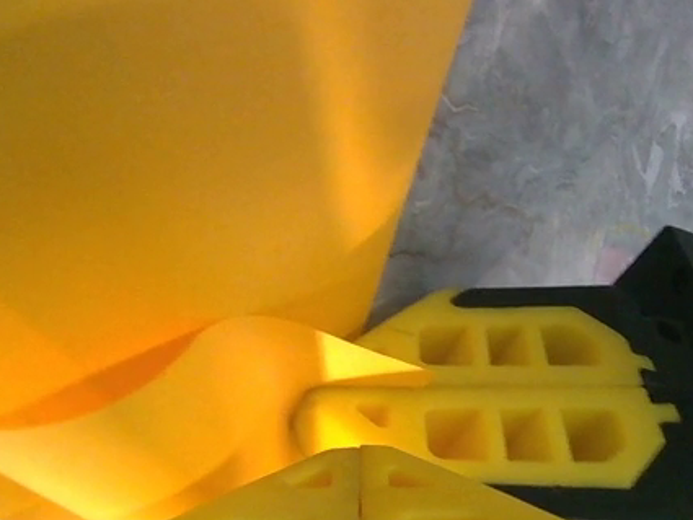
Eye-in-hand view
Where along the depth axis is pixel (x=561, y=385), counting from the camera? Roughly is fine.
0.12 metres

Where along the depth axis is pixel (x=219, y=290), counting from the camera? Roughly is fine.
0.10 metres

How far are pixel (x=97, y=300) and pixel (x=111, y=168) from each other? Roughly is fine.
0.02 metres

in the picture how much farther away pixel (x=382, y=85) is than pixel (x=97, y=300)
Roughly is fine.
0.03 metres

